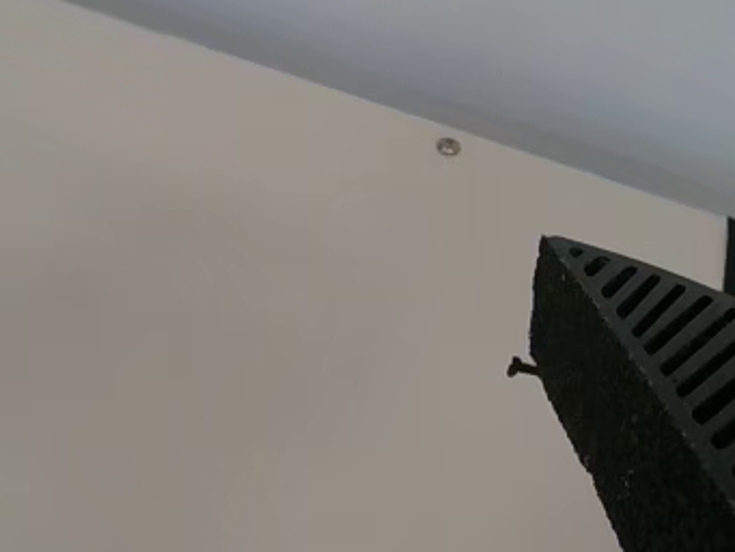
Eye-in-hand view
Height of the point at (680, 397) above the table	27 cm
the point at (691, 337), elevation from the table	27 cm
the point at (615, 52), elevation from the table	5 cm
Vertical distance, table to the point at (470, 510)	0 cm
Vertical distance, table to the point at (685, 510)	27 cm
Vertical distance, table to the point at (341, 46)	0 cm
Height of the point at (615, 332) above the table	27 cm
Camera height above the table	34 cm
